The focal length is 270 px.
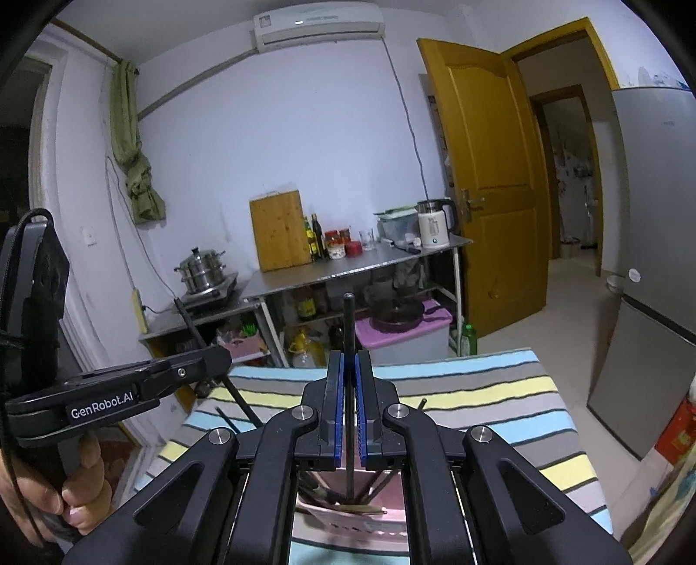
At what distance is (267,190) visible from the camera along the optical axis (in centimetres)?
147.7

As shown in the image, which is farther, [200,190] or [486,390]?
[200,190]

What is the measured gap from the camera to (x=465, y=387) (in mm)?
446

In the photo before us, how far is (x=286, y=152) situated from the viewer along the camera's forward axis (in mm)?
1426

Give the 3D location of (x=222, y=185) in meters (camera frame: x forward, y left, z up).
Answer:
(1.414, 0.755, 0.647)

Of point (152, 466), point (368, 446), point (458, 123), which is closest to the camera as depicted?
point (368, 446)

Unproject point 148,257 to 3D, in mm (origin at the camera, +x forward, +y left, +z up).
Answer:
(1333, 1240, 217)

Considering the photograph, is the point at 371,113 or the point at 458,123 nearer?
the point at 458,123

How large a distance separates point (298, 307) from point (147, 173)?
50.89 inches

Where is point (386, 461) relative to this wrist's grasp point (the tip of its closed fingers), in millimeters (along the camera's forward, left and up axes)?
(-66, -10, -11)

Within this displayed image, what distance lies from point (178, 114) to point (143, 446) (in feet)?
6.51

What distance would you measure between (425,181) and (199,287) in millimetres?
1510

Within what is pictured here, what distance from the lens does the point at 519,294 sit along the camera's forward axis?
1613 millimetres

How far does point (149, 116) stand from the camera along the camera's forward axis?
113.1 cm

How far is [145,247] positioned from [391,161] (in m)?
1.65

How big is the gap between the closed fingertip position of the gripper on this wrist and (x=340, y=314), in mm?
1465

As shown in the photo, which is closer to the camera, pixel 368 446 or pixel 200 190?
pixel 368 446

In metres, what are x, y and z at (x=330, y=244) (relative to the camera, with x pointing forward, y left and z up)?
(1.553, 0.093, 0.277)

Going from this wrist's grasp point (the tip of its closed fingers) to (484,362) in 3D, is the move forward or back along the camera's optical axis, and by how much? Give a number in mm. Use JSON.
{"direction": "forward", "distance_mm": 367}

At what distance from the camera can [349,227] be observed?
1618 mm

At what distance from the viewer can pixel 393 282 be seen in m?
1.62

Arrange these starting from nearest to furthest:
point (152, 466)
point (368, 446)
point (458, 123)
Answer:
point (368, 446)
point (152, 466)
point (458, 123)

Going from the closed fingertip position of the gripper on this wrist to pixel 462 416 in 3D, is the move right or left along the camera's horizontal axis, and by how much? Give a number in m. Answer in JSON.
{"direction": "right", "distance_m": 0.190}

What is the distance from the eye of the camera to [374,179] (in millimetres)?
1553

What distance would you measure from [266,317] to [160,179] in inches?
46.29

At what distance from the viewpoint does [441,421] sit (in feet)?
1.25

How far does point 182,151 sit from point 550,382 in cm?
199.0
